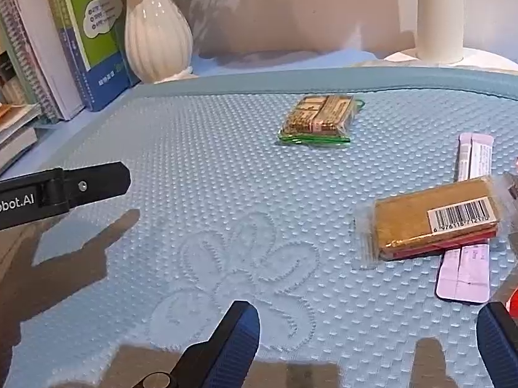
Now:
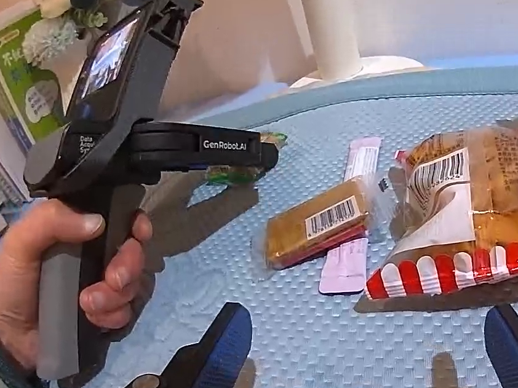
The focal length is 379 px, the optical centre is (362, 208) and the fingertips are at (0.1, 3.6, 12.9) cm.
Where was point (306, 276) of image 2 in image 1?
[418, 273]
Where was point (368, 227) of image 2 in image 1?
[495, 234]
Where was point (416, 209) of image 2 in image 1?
out of view
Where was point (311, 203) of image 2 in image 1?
[433, 193]
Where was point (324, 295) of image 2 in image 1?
[441, 300]
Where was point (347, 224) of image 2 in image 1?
[479, 227]
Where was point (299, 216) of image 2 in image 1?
[420, 205]
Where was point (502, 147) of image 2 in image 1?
out of view
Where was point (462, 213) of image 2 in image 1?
out of view
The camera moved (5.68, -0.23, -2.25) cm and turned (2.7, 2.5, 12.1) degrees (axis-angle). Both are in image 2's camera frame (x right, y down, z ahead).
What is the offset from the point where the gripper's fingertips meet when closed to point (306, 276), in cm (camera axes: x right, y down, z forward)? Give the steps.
Same point in image 1: (418, 273)
Lens distortion: small
Corrected for the turn = (418, 273) rotated by (-2.7, -2.5, -12.1) degrees = (416, 279)
Disparity in x = 416 − 306 = 110 px
Pixels from centre = 416 − 362 = 54 px
Depth = (focal length × move right − pixels from centre × move ahead) / disparity = (379 × 5.68 − 54 × (-2.25)) / 110 = (2152.72 − (-121.5)) / 110 = 2274.22 / 110 = 20.7 cm
Right of the camera = (x − centre x) × depth / focal length = (306 − 362) × 20.7 / 379 = -3.1 cm
Down from the camera = (y − centre y) × depth / focal length = (276 − 208) × 20.7 / 379 = 3.7 cm
Offset = (right, down, depth) − fingertips = (-3.1, 3.7, 20.7) − (0.1, 3.6, 12.9) = (-3.2, 0.1, 7.8) cm
Between the fingers? no
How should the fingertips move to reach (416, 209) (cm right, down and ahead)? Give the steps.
Same point in image 1: out of view, so can't triangulate
Depth by eye ≈ 18.6 cm
Right of the camera = (x − centre x) × depth / focal length = (416 − 362) × 18.6 / 379 = 2.7 cm
Down from the camera = (y − centre y) × depth / focal length = (209 − 208) × 18.6 / 379 = 0.0 cm
Offset = (right, down, depth) − fingertips = (2.7, 0.0, 18.6) − (0.1, 3.6, 12.9) = (2.6, -3.6, 5.7) cm
Between the fingers? no
